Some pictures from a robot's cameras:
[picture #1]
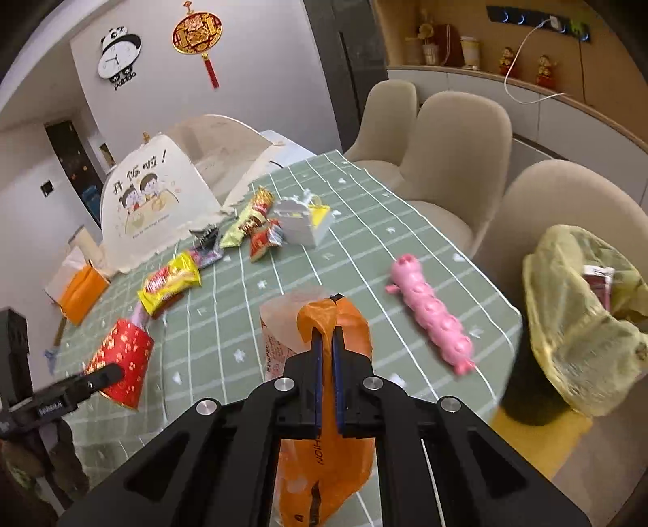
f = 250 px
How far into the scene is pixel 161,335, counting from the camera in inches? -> 12.3 inches
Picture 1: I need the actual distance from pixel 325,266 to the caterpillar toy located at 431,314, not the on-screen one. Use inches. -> 6.2 inches
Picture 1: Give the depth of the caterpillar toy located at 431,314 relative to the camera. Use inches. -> 8.9 inches
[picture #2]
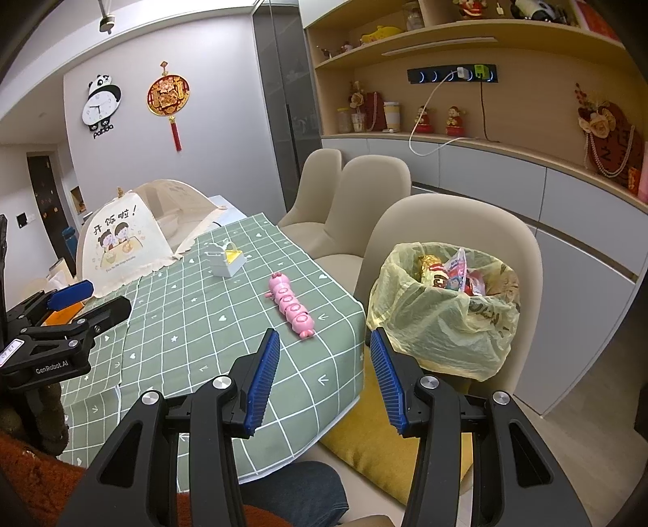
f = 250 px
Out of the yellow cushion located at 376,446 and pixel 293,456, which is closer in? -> pixel 293,456
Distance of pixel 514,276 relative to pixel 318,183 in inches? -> 48.3 inches
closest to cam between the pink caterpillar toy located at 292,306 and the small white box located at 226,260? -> the pink caterpillar toy
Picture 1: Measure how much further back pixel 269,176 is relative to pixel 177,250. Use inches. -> 5.0 inches
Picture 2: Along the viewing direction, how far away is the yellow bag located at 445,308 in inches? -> 10.8 inches
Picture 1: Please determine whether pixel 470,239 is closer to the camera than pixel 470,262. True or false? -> false
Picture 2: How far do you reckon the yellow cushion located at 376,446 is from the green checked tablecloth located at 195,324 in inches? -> 16.2 inches
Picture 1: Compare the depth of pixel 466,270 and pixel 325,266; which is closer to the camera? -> pixel 466,270
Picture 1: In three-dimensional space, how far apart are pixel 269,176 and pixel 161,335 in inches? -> 17.6 inches
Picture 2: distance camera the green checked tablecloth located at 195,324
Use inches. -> 15.6 inches
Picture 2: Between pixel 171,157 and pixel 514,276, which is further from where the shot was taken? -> pixel 171,157
